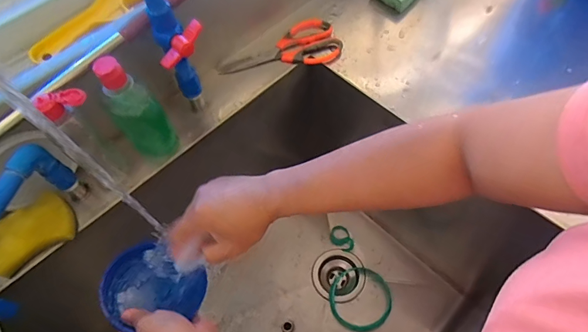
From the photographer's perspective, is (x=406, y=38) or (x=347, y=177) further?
(x=406, y=38)

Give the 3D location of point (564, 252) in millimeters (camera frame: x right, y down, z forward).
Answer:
(168, 54, 237)

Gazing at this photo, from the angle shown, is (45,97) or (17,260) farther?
(17,260)

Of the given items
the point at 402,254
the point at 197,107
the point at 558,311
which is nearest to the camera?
the point at 558,311

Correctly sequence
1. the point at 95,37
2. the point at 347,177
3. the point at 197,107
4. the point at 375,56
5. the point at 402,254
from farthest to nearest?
1. the point at 402,254
2. the point at 375,56
3. the point at 197,107
4. the point at 95,37
5. the point at 347,177

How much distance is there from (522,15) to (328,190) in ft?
1.87

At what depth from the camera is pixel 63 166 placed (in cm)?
48.6

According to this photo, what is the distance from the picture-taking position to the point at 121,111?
477 millimetres

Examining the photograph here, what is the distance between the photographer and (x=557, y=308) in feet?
0.70

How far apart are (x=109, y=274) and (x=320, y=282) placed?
47.2 centimetres

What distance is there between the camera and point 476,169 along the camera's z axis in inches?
12.81

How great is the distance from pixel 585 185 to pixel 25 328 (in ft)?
2.27

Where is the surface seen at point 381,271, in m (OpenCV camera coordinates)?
(0.194, 0.232, 0.854)

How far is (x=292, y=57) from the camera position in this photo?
0.63 m

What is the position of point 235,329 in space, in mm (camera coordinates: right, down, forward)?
(-121, 339, 807)

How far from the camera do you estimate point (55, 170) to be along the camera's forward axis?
466 millimetres

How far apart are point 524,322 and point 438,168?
0.497 ft

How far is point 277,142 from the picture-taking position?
103.9 centimetres

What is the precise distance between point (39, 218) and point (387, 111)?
19.35 inches

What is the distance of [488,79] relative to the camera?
622mm

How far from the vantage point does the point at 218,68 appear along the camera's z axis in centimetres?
64.3

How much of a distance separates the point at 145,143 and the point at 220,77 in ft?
0.54

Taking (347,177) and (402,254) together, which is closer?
(347,177)
